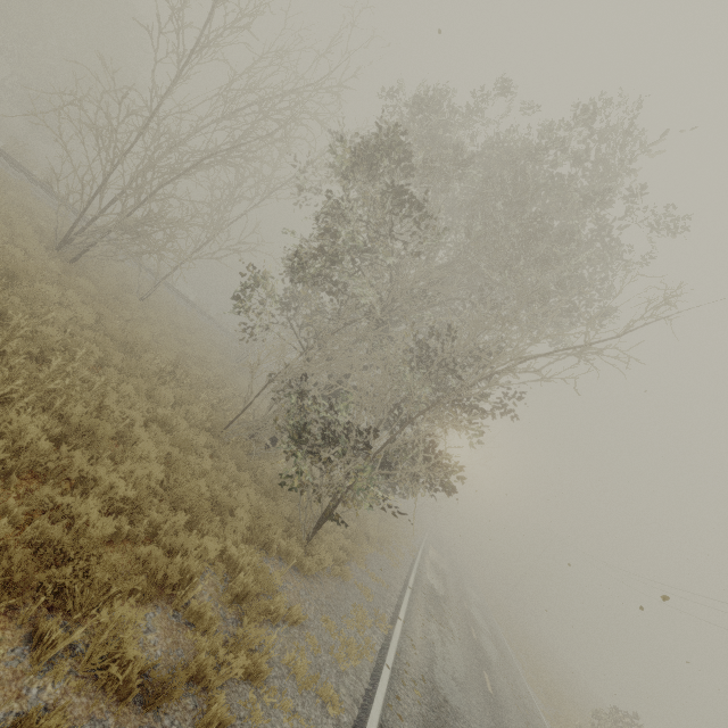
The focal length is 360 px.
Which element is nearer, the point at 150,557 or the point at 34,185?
the point at 150,557

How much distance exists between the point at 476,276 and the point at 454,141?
17.8 ft

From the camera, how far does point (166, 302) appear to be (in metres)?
26.2

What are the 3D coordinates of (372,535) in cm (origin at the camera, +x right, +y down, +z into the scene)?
(40, 793, 1686)

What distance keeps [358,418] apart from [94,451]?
6.02 metres

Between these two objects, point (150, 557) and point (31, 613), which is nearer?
point (31, 613)

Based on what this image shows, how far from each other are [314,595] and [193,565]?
155 inches

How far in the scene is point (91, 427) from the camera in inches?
239

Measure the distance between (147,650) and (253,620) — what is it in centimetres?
185

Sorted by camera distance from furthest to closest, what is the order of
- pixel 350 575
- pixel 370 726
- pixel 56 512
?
pixel 350 575 → pixel 370 726 → pixel 56 512

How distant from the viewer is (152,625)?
448cm

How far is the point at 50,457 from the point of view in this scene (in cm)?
520

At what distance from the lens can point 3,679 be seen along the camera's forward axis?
299cm

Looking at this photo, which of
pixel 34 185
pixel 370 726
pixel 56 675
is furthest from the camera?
pixel 34 185

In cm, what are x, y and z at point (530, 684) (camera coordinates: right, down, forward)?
(875, 1681, 1911)

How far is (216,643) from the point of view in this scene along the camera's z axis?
4.82 m

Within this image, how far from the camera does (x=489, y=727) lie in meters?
9.43

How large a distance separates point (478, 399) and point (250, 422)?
7207 mm

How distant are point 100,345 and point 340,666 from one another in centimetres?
922

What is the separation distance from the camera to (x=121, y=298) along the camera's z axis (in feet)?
50.8

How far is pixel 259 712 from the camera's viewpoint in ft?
15.3

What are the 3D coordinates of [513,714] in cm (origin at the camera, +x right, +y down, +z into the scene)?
(489, 1146, 1189)

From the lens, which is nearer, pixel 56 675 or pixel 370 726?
pixel 56 675
